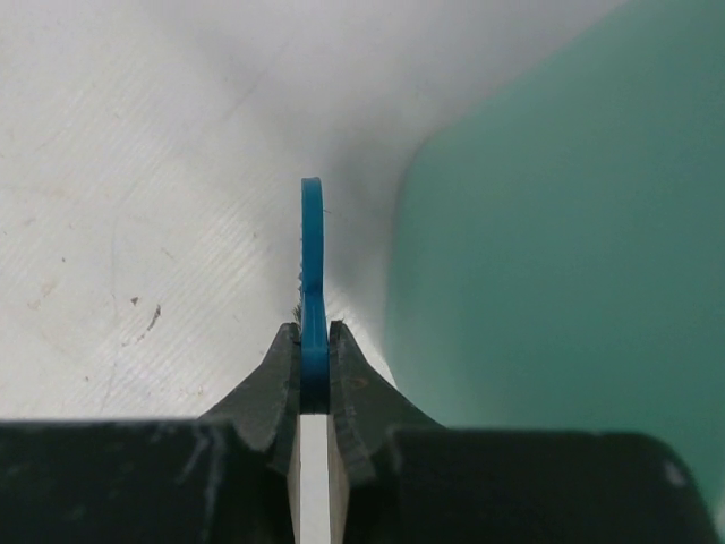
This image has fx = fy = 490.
Say how far point [387, 52] is from point [113, 62]. Use centimetres.
About 16.2 cm.
Out of point [113, 62] and point [175, 492], which is closer in?
The closer one is point [175, 492].
Depth of point [26, 333] from the viewer, in centimetres?
Estimated at 28.3 cm.
Depth to point [387, 52], please. Use centimetres.
Estimated at 29.3 cm.
